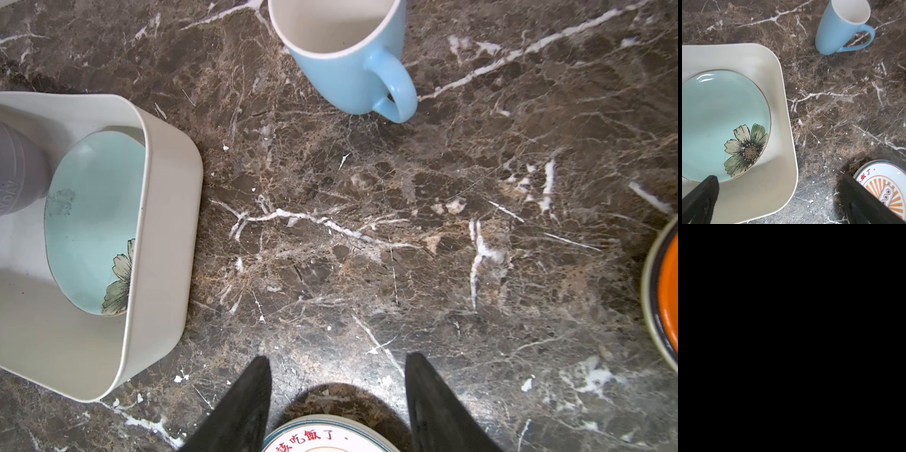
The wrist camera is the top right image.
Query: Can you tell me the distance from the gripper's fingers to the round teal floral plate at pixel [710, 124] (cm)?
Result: About 21.6 cm straight-line.
